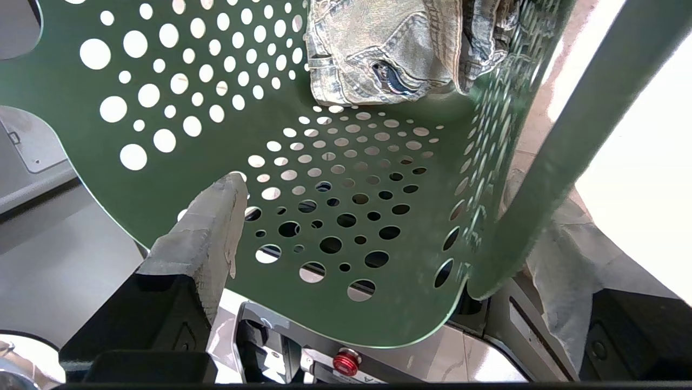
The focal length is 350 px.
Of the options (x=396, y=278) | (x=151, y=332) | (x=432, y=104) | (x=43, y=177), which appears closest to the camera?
(x=151, y=332)

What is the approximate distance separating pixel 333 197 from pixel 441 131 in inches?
5.78

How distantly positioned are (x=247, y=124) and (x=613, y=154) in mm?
398

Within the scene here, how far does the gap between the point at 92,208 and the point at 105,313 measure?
39.60 inches

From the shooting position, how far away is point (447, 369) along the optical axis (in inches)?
11.55

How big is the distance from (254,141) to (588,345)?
0.31 m

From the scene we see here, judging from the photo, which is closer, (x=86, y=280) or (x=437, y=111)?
(x=437, y=111)

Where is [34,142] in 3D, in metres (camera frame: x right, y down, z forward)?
(-0.634, -0.111, 0.714)

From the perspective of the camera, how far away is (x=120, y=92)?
241 millimetres

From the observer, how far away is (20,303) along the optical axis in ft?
2.52

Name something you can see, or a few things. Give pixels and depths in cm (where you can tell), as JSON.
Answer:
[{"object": "clothes", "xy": [388, 49], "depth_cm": 30.9}, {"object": "red button", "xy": [346, 361]}, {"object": "basket", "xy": [178, 71], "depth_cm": 28.1}]

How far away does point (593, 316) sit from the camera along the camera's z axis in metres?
0.08

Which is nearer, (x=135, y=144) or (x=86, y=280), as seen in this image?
(x=135, y=144)

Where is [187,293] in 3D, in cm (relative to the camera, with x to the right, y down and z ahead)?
(-3.5, 2.2, 7.9)

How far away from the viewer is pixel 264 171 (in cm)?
31.2

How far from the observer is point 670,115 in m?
0.35

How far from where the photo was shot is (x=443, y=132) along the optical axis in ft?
1.15

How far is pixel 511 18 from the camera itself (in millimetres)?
256
